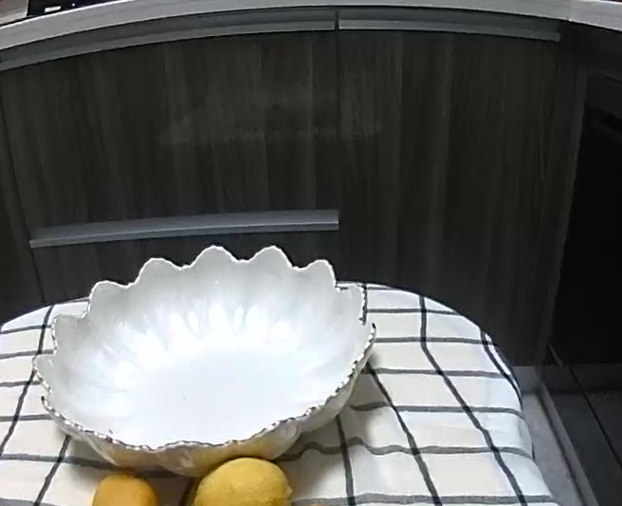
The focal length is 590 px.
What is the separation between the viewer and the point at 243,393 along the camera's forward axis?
1.615ft

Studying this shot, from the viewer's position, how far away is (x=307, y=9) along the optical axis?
2.833 feet

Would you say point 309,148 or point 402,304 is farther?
point 309,148

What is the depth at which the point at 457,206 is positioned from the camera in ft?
3.253

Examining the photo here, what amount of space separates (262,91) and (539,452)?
2.695 ft

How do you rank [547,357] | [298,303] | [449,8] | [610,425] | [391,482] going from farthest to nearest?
[547,357] > [449,8] > [610,425] > [298,303] > [391,482]

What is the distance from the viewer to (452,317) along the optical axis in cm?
59.6

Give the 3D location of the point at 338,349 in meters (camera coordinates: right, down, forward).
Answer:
(0.023, 0.083, 0.499)

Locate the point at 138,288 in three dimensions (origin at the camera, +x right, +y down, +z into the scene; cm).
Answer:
(-17.3, 3.2, 57.1)

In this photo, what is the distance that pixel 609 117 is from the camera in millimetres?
773

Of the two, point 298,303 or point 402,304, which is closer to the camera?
point 298,303

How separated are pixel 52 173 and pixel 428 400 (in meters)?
0.810

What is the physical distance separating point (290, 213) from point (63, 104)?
0.447m

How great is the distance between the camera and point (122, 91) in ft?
3.027

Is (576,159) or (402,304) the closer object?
(402,304)

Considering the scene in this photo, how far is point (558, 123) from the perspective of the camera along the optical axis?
0.917m

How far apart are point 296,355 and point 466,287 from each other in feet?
1.992

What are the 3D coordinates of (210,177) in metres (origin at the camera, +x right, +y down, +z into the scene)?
(-0.170, -0.131, 0.986)

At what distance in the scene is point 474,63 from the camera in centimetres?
88.6

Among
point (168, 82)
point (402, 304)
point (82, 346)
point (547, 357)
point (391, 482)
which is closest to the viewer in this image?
point (391, 482)

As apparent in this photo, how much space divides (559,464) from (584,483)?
0.077 m

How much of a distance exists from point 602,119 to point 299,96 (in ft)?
1.557

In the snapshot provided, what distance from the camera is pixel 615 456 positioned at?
2.480 ft
